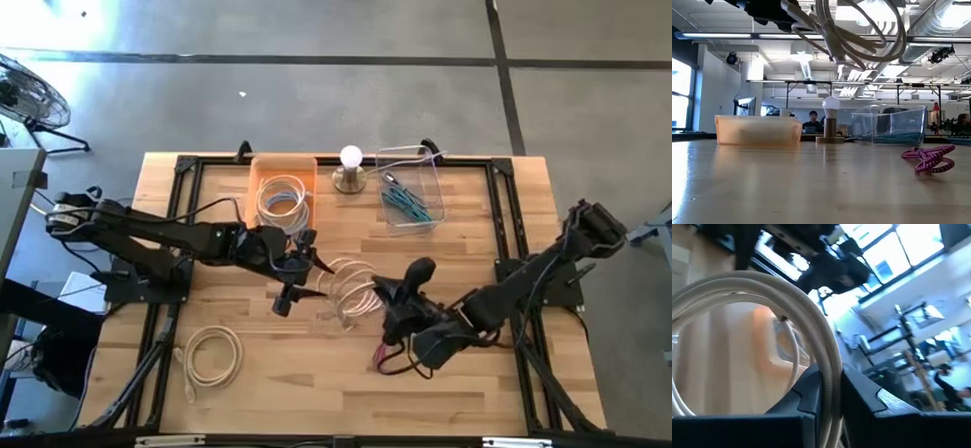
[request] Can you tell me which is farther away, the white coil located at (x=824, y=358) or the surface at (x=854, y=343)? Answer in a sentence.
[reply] Between the white coil located at (x=824, y=358) and the surface at (x=854, y=343), the greater distance from the camera belongs to the surface at (x=854, y=343).
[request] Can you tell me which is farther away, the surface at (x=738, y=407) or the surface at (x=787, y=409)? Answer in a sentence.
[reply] Between the surface at (x=738, y=407) and the surface at (x=787, y=409), the greater distance from the camera belongs to the surface at (x=738, y=407).
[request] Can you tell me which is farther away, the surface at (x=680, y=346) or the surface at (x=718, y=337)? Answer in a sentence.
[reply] Between the surface at (x=680, y=346) and the surface at (x=718, y=337), the greater distance from the camera belongs to the surface at (x=718, y=337).
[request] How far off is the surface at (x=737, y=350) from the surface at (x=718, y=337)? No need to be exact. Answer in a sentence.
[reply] Between the surface at (x=718, y=337) and the surface at (x=737, y=350), the distance is 0.04m.
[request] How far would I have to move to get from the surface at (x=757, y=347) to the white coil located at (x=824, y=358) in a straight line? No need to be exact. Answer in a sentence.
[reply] The distance from the surface at (x=757, y=347) to the white coil located at (x=824, y=358) is 0.38m.
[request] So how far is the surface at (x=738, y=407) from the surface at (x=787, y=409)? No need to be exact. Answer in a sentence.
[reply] The Euclidean distance from the surface at (x=738, y=407) to the surface at (x=787, y=409) measures 0.33m.
